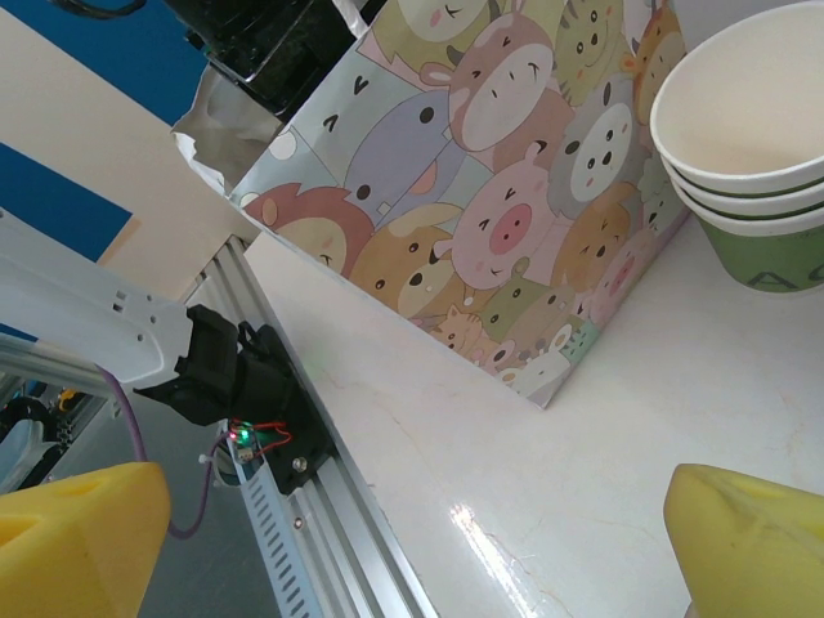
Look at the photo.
1. Would the gripper still be short of the cartoon-printed bag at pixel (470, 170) after advancing 3 inches in the direction it points? True or false?
true
2. pointing line of jaws within 2 inches of the cartoon-printed bag
True or false?
true
